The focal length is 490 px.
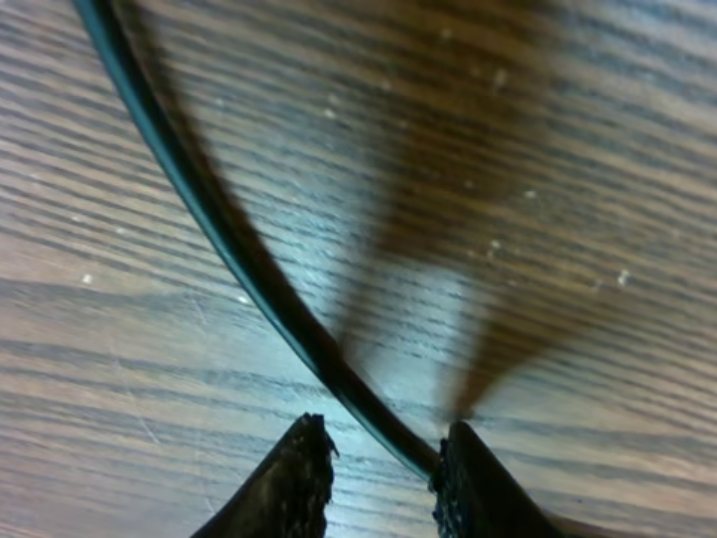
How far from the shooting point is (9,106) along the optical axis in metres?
0.086

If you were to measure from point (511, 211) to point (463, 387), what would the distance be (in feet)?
0.133

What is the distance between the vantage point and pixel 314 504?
0.079 m

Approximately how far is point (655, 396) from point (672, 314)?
2.0cm

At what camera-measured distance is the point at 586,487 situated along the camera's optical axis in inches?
4.27

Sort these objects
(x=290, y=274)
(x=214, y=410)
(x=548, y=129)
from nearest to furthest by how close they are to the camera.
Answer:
(x=548, y=129) < (x=290, y=274) < (x=214, y=410)

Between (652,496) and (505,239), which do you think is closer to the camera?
(505,239)

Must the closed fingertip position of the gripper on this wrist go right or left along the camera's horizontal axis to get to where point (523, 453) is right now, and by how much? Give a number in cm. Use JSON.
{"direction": "right", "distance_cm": 3.0}

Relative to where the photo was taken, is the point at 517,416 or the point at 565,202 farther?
the point at 517,416

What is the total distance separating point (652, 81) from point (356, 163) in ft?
0.146

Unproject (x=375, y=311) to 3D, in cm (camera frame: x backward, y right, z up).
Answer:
(-9.3, 0.3, -0.8)

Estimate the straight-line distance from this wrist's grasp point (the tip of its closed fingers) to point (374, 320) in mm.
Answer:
25

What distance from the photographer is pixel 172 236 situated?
3.69 inches

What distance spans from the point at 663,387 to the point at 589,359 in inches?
0.64

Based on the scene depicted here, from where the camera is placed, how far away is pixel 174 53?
0.248 feet

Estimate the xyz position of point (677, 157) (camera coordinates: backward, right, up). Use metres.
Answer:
(-0.068, 0.047, 0.017)

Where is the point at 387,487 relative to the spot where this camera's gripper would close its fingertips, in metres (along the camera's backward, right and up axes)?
(-0.027, 0.001, -0.021)

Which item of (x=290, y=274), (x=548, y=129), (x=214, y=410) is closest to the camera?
(x=548, y=129)

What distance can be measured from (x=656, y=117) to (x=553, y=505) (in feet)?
0.303

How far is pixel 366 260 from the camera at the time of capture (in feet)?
0.289

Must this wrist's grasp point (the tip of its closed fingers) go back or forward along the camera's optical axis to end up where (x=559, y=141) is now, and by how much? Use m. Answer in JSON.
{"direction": "back", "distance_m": 0.024}

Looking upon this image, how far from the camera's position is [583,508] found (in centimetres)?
11.2

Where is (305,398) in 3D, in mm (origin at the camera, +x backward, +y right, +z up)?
(-110, -12, -29)

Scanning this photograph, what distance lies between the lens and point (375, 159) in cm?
7.8

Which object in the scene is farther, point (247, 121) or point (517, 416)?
point (517, 416)

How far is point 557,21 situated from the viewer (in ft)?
0.206

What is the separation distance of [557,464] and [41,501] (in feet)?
0.506
